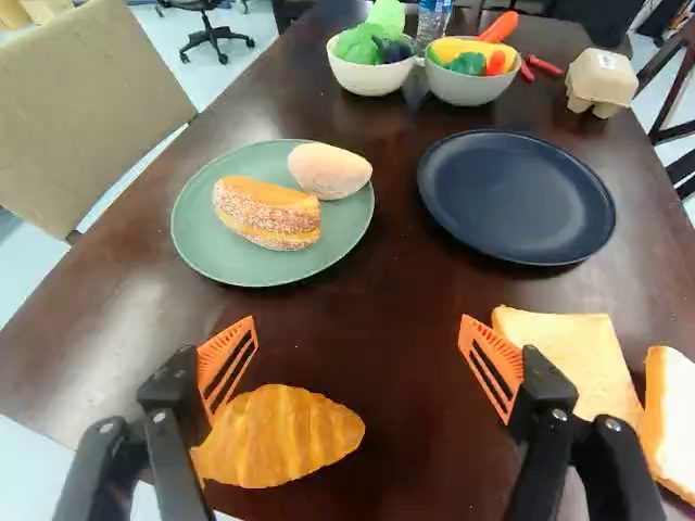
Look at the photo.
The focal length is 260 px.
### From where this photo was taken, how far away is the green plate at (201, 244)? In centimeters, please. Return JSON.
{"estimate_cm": 30.4}

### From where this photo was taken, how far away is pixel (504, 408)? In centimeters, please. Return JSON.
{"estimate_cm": 12.6}

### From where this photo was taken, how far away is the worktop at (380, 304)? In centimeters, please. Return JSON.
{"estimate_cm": 28.0}

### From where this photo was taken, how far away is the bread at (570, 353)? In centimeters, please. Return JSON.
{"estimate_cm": 23.5}

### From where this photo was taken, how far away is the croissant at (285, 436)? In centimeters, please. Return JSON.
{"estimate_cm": 18.3}

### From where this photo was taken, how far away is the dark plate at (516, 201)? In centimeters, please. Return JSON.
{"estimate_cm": 35.1}

